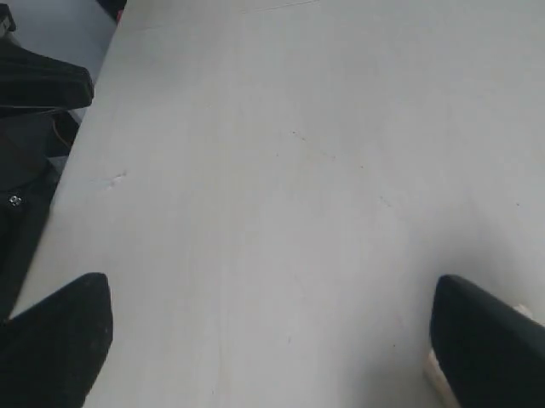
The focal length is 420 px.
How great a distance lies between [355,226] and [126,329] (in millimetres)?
209

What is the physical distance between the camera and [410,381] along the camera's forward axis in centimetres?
28.6

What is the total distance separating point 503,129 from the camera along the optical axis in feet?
1.288

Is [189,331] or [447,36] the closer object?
[189,331]

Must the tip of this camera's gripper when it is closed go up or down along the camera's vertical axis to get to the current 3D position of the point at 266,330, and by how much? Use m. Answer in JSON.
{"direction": "down", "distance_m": 0.076}

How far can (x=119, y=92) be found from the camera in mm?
536

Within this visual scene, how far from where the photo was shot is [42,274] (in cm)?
39.5

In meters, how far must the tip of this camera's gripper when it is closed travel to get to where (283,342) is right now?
0.213

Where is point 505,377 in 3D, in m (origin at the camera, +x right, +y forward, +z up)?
(0.048, 0.087, -0.039)

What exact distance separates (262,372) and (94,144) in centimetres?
32.4

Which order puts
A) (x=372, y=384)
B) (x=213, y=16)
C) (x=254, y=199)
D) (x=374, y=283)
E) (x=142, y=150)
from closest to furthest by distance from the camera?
(x=372, y=384) < (x=374, y=283) < (x=254, y=199) < (x=142, y=150) < (x=213, y=16)

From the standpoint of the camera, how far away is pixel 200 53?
55.3 cm

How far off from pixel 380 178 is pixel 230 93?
212 mm

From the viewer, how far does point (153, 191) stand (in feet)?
1.401

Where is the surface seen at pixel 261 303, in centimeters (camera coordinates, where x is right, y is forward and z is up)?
(-0.8, 33.7, -9.3)

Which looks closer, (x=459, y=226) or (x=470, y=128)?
(x=459, y=226)

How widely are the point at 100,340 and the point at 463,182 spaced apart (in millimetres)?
337

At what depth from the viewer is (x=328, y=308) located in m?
0.325

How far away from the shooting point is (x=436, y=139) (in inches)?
15.77

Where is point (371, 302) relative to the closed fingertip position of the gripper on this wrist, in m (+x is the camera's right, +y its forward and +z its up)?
(0.075, 0.202, -0.054)

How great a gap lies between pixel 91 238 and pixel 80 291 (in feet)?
1.086

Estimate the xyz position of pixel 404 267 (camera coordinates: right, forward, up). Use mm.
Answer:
(105, 333, -63)

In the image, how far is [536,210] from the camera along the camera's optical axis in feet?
1.119

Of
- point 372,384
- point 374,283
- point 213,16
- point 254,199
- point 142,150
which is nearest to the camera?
point 372,384

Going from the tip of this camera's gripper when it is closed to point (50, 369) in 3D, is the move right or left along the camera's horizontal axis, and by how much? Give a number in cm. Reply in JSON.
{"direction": "left", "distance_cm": 4.8}

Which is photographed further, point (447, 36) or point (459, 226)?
point (447, 36)

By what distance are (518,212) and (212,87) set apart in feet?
1.140
